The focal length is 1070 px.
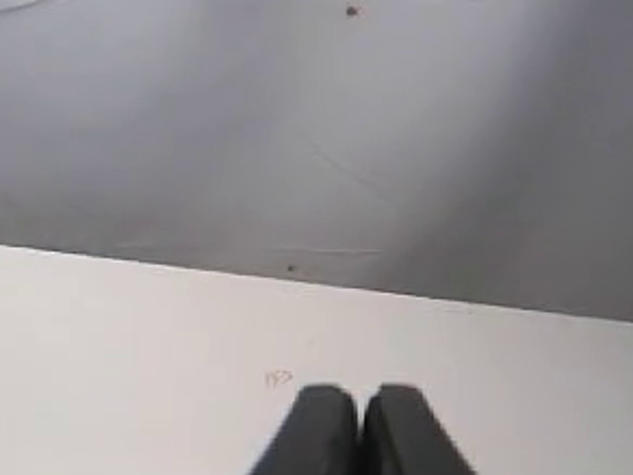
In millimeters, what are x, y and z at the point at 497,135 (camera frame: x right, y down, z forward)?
(170, -96, 998)

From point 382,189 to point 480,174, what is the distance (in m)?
0.094

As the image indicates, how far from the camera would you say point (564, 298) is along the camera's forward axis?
1066mm

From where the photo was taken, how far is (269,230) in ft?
3.347

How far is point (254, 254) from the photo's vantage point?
3.378 ft

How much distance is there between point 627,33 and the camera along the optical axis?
3.183 feet

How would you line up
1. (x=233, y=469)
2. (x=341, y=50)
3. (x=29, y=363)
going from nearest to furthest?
(x=233, y=469)
(x=29, y=363)
(x=341, y=50)

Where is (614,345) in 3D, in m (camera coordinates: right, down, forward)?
(0.200, 0.073, 0.715)

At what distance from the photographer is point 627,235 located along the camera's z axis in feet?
3.424

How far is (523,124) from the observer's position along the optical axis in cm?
99.6

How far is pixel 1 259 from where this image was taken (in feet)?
2.266

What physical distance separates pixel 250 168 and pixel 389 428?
898 mm

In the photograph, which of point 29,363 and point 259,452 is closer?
point 259,452

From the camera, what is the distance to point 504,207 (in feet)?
3.361

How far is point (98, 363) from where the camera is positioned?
588 mm

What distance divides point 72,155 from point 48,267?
0.312m

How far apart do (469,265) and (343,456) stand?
3.145ft

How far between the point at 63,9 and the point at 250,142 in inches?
7.85

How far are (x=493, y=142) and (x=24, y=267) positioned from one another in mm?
485

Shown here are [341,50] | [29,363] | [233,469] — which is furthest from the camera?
[341,50]

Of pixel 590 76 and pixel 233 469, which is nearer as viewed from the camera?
pixel 233 469

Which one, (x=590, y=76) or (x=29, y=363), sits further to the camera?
(x=590, y=76)

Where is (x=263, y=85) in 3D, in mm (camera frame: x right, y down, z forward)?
(-48, -138, 968)
